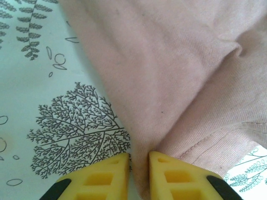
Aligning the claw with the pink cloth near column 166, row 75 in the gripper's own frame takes 2 centimeters to the right and 4 centimeters up.
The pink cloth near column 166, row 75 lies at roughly 10 centimeters from the camera.
